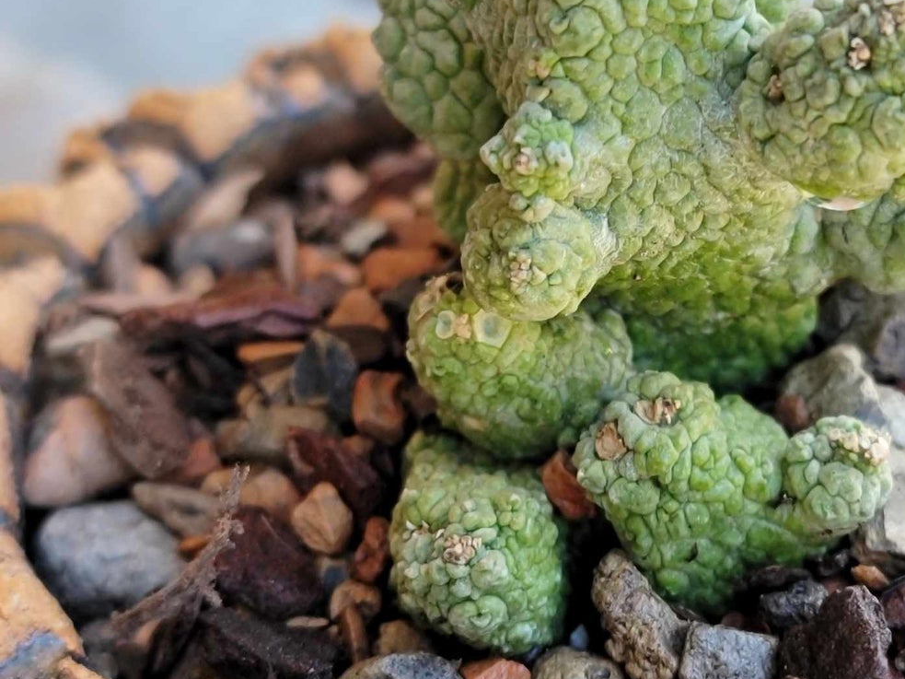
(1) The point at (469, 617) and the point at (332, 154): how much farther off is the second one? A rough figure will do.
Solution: By about 6 cm.
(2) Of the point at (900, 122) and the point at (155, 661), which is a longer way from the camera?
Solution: It would be the point at (155, 661).
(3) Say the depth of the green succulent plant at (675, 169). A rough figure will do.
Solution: Its depth is about 14 cm.
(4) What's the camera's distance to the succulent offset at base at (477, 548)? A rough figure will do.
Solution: That's 14 cm.
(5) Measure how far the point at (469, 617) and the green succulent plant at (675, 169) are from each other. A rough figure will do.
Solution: It comes to 3 cm.
